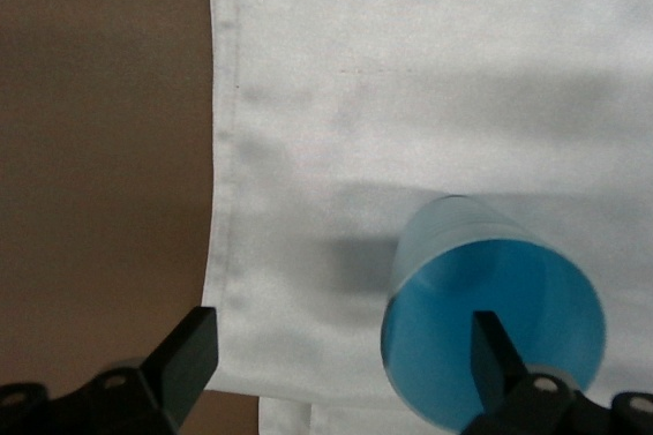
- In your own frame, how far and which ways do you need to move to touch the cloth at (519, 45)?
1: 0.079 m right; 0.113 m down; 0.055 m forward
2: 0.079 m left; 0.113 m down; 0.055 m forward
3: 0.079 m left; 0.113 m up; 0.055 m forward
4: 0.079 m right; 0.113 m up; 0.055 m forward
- 4: 0.079 m right; 0.113 m up; 0.055 m forward
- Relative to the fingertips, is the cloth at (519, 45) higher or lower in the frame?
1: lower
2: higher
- 2: higher
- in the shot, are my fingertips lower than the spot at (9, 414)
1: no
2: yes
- 1: no
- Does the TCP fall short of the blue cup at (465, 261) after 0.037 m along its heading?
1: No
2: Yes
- 2: Yes
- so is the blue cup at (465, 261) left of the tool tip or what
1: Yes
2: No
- 2: No
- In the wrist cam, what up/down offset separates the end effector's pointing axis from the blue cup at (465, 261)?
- 0.008 m up.
